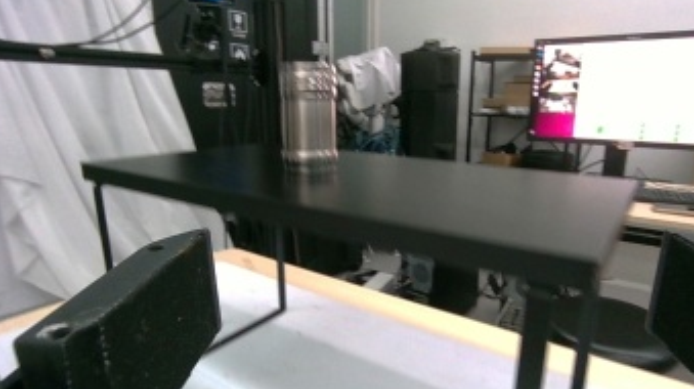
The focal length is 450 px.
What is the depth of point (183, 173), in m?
0.331
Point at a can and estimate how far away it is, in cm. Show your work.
Location: (308, 115)
Opposite edges: (307, 63), (310, 161)
Size in the image = √((310 - 307)² + (161 - 63)²) = 98 px
Real size ≈ 6.9 cm
Distance = focal length × real size / size in the image = 450 × 6.9 / 98 = 31.7 cm
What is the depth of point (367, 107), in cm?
289.5
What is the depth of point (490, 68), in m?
3.297
